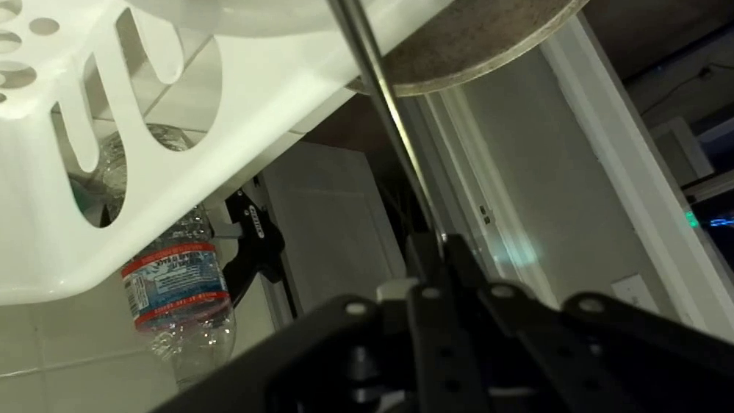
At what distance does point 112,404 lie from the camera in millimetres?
517

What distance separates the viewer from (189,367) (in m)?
0.35

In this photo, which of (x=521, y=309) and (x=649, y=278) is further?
(x=649, y=278)

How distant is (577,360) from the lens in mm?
96

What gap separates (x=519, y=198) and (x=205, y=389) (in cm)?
123.3

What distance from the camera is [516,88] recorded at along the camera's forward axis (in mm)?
1274

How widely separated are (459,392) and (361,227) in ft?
8.29

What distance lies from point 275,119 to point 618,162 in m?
1.09

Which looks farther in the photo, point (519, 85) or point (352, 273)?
point (352, 273)

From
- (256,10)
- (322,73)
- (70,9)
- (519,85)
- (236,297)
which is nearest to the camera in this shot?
(256,10)

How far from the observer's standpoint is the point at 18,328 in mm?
488

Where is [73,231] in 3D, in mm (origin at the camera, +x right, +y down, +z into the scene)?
(-160, 13, 286)

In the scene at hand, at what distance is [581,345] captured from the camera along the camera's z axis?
0.10 meters

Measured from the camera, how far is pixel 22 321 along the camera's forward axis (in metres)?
0.49

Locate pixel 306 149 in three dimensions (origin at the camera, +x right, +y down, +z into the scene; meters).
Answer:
(-0.293, -0.276, 2.594)

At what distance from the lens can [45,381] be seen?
19.06 inches

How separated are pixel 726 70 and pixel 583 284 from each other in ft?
6.14

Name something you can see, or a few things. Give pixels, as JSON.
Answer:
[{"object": "spoon", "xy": [376, 74]}]
